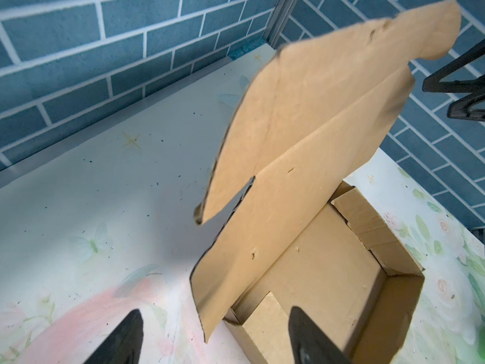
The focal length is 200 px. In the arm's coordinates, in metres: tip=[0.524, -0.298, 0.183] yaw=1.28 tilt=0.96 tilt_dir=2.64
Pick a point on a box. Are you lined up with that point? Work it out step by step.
Box: pixel (322, 104)
Spot straight below the gripper: (169, 312)
Offset right in the image: about 0.035 m
Offset up in the image: about 0.081 m
Image right, in the arm's axes = (cos(yaw), sin(yaw)) = (cos(1.28), sin(1.28)) = (0.287, 0.958)
Image up, in the arm's axes = (-sin(yaw), cos(yaw)) = (-0.958, 0.287)
Move = offset right * image right + offset up * image up = 0.035 * (0.287, 0.958) + 0.081 * (-0.958, 0.287) = (-0.068, 0.057) m
New position = tip + move = (0.524, -0.298) + (-0.068, 0.057) = (0.456, -0.241) m
Length of the move = sqrt((-0.068)^2 + 0.057^2) = 0.089 m
Lined up (within 0.02 m)? 0.089 >= 0.02, so no
